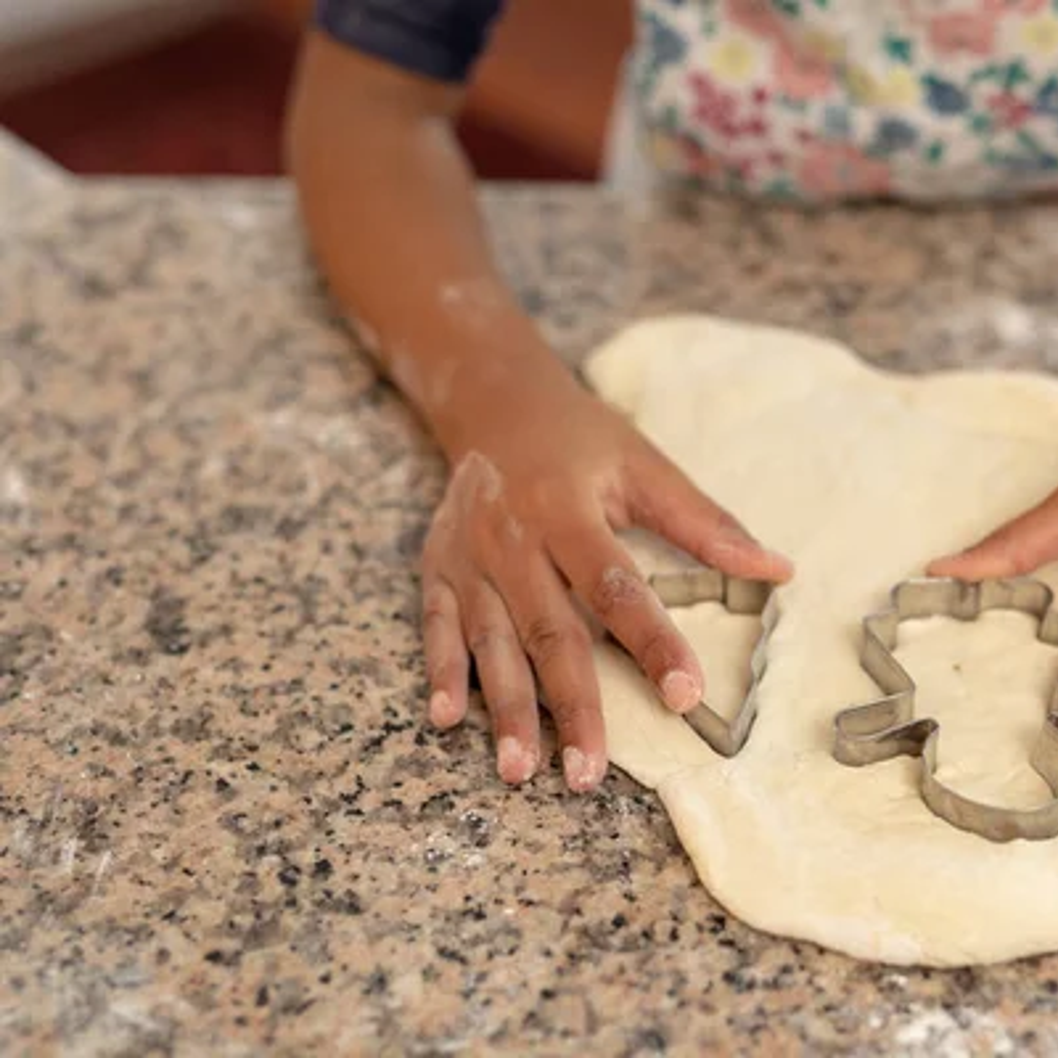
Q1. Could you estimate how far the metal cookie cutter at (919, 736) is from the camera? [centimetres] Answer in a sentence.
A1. The estimated depth of the metal cookie cutter at (919, 736) from the camera is 76.3 cm.

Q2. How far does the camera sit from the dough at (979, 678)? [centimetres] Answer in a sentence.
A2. From the lens, the dough at (979, 678) is about 79.7 cm away.

